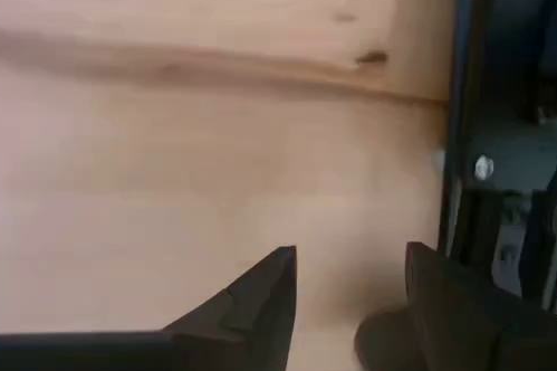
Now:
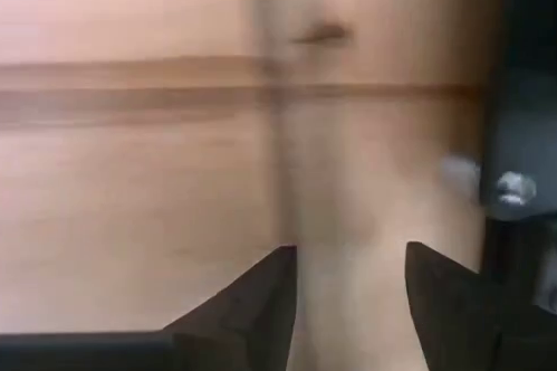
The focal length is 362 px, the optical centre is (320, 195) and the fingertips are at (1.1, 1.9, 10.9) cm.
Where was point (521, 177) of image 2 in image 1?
[489, 161]
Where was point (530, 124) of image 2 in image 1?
[496, 127]
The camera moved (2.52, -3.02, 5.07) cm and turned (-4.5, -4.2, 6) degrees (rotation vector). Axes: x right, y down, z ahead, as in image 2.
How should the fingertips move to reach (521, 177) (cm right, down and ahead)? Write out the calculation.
Same point in image 1: (489, 161)
Lens distortion: small
Without the rotation = (489, 161) rotated by (4.5, 4.2, -6) degrees = (519, 110)
Disparity in y = 110 - 177 = -67 px
Pixels from centre = 110 - 195 = -85 px
Depth = (focal length * move down - pixels from centre * move ahead) / disparity = (362 * (-3.02) - (-85) * 5.07) / (-67) = (-1093.24 - (-430.95)) / (-67) = -662.29 / (-67) = 9.9 cm
Right of the camera = (x - centre x) * depth / focal length = (521 - 320) * 9.9 / 362 = 5.5 cm
Down from the camera = (y - centre y) * depth / focal length = (177 - 195) * 9.9 / 362 = -0.5 cm
Offset = (right, down, depth) - fingertips = (5.5, -0.5, 9.9) - (1.1, 1.9, 10.9) = (4.4, -2.4, -1.0) cm
If I closed now, would that point be between the fingertips? no
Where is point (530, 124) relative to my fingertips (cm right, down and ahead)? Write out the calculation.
Same point in image 1: (496, 127)
Lens distortion: small
Without the rotation = (496, 127) rotated by (4.5, 4.2, -6) degrees = (524, 73)
Disparity in y = 73 - 124 = -51 px
Pixels from centre = 73 - 195 = -122 px
Depth = (focal length * move down - pixels from centre * move ahead) / disparity = (362 * (-3.02) - (-122) * 5.07) / (-51) = (-1093.24 - (-618.54)) / (-51) = -474.7 / (-51) = 9.3 cm
Right of the camera = (x - centre x) * depth / focal length = (530 - 320) * 9.3 / 362 = 5.4 cm
Down from the camera = (y - centre y) * depth / focal length = (124 - 195) * 9.3 / 362 = -1.8 cm
Offset = (right, down, depth) - fingertips = (5.4, -1.8, 9.3) - (1.1, 1.9, 10.9) = (4.3, -3.7, -1.6) cm
If I closed now, would that point be between the fingertips? no
